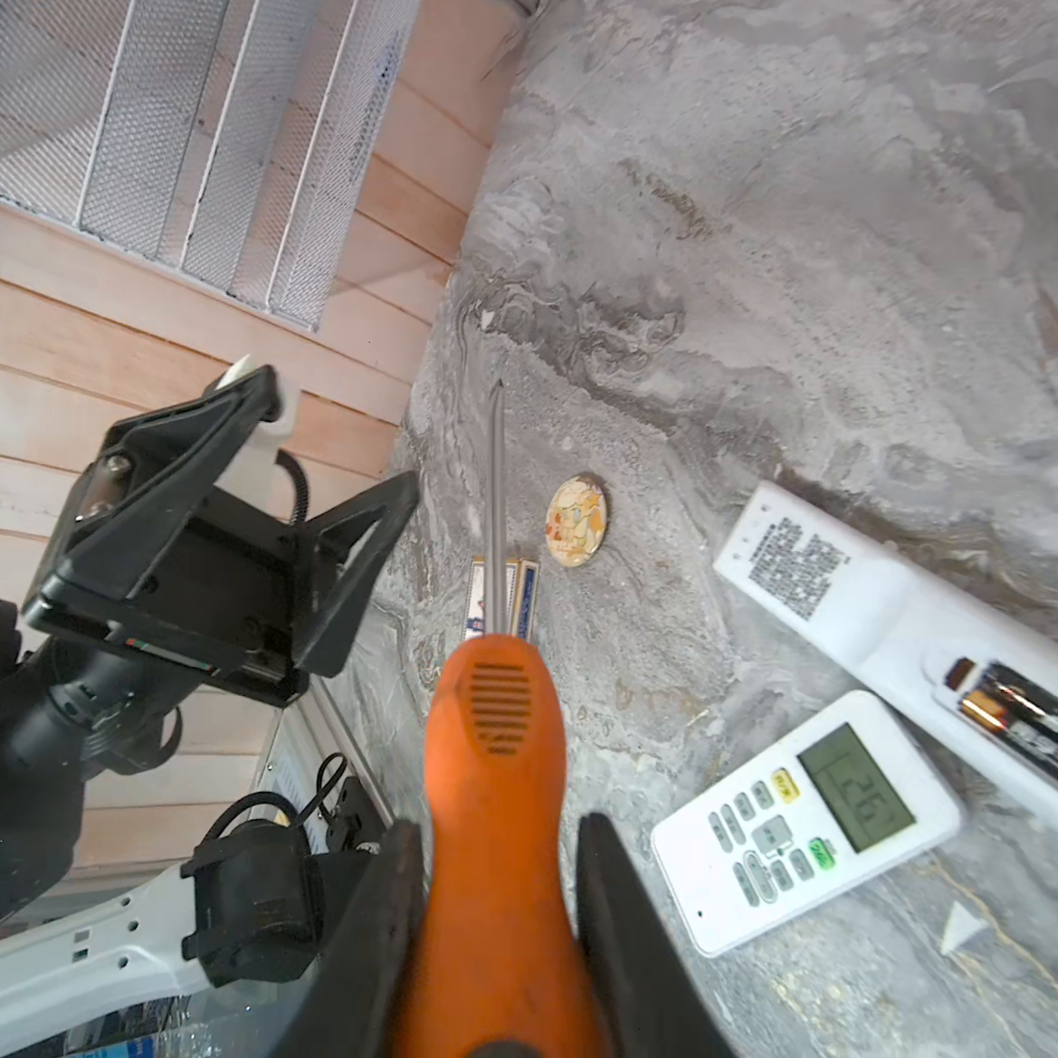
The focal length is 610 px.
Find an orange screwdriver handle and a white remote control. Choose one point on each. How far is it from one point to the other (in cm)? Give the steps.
Orange screwdriver handle: pixel (498, 980), depth ≈ 6.8 cm
White remote control: pixel (842, 803), depth ≈ 24.3 cm
Gap across the image ≈ 15.3 cm
Depth gap = 24.3 − 6.8 = 17.5 cm
Total distance = √(gap across the image² + depth gap²) = √(15.3² + 17.5²) = 23.2 cm
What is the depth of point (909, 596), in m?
0.236
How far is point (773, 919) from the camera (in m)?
0.252
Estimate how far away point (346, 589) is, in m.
0.221
